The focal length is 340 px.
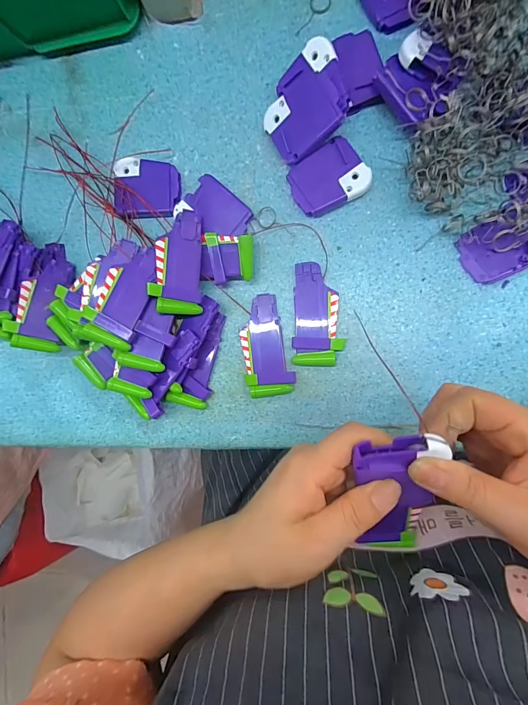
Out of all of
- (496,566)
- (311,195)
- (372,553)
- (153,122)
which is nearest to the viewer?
(496,566)

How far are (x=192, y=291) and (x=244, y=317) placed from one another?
0.052 m

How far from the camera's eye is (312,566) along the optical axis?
0.184 m

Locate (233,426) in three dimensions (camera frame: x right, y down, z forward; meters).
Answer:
(-0.028, 0.069, 0.316)

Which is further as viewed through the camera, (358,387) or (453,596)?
(358,387)

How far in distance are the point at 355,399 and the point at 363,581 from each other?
134 mm

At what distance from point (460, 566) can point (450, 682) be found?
9.2cm

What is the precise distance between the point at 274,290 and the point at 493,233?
18.0cm

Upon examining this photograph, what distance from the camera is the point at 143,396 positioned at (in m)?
0.300

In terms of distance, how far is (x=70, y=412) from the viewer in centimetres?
33.6

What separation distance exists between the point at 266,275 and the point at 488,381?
0.209m

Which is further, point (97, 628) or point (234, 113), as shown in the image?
point (234, 113)

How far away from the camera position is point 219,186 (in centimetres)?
30.0

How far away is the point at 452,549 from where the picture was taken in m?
0.240

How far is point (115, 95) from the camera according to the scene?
32.4 cm

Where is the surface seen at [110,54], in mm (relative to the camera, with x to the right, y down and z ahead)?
(-146, -284, 324)

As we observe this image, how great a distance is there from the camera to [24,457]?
604mm

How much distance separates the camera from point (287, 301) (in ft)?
1.006

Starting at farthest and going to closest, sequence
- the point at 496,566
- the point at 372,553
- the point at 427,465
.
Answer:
the point at 372,553, the point at 496,566, the point at 427,465

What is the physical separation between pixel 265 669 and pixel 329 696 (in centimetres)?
3.5

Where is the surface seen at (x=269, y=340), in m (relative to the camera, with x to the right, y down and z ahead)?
(0.005, -0.011, 0.304)

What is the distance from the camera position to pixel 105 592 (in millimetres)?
272

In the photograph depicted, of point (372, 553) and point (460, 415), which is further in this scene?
point (372, 553)
